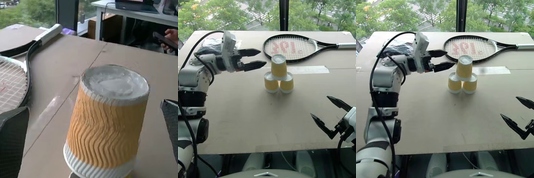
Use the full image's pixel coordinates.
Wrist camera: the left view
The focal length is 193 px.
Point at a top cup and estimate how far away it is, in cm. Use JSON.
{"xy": [108, 121], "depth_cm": 14.1}
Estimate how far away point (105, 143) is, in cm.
14.7
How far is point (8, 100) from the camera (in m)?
0.368
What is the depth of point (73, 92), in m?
0.411
